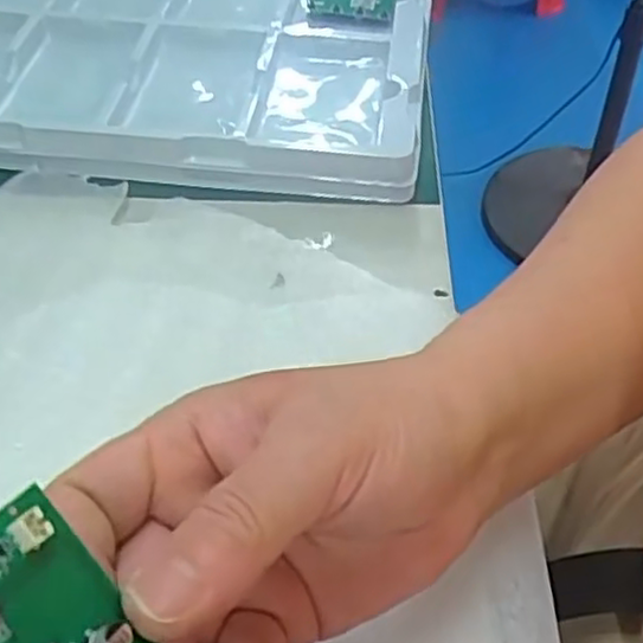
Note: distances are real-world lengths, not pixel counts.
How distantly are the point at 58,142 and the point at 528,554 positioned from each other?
294mm

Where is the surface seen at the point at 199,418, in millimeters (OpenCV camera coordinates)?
(-33, 26, 221)

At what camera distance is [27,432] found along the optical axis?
1.028 feet

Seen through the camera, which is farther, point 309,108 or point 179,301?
point 309,108

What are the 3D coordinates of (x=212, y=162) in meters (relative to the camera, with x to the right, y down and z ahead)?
(-0.055, -0.081, 0.402)

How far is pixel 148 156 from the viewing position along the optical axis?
15.78 inches

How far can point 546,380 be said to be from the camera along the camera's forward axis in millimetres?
263

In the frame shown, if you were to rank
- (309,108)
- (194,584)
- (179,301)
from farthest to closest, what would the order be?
1. (309,108)
2. (179,301)
3. (194,584)

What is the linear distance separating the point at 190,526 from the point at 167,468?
31 millimetres

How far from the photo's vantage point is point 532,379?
259mm

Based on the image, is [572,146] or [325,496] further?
[572,146]

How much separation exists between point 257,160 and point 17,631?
0.280m

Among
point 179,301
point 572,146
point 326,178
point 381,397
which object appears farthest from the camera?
point 572,146

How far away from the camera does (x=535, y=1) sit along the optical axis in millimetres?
2140

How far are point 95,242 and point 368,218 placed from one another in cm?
13.6

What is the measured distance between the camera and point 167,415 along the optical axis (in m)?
0.222

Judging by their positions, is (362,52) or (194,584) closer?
(194,584)

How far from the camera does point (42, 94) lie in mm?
446

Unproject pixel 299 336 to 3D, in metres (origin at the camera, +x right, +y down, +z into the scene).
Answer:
(-0.010, 0.007, 0.351)

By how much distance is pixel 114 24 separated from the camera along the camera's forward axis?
1.534 ft

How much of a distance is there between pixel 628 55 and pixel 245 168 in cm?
110.0

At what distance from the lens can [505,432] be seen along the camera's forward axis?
0.250 m

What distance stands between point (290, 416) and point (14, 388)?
170mm
